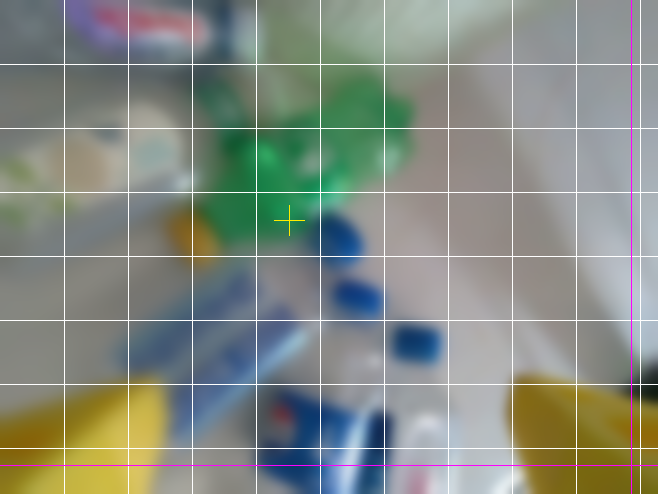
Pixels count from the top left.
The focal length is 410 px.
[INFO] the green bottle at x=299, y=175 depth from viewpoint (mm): 205
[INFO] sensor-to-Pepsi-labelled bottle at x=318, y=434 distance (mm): 202
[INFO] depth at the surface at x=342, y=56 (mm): 240
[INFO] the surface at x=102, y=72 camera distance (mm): 203
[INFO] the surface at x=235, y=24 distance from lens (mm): 217
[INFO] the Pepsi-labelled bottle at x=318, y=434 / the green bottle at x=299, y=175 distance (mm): 130
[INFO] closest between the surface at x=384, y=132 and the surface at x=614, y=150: surface at x=384, y=132
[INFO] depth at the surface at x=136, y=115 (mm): 178
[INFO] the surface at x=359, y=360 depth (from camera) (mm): 222
